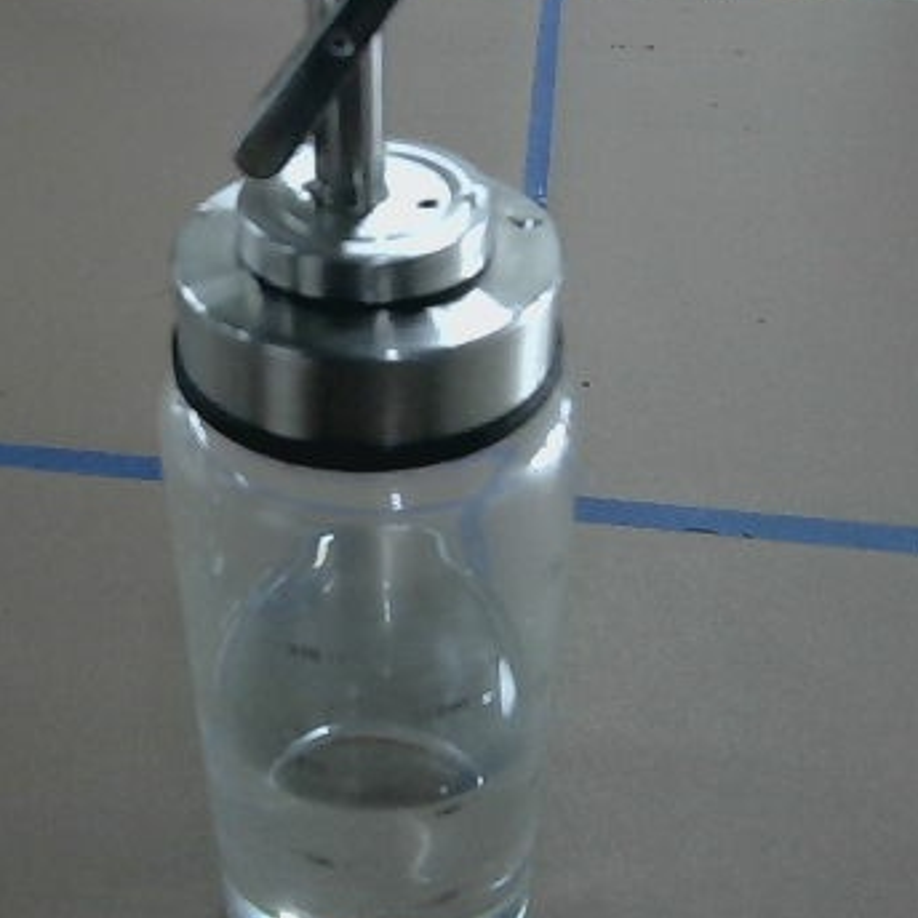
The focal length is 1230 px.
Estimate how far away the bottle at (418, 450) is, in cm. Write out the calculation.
Real size ≈ 5.5 cm
Edges: (162, 437), (573, 459)
Apparent size = √((573 - 162)² + (459 - 437)²) = 412 px
Depth = focal length × real size / apparent size = 1230 × 5.5 / 412 = 16.4 cm
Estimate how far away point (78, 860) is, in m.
0.272
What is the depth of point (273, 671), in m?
0.171
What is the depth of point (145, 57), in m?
0.605
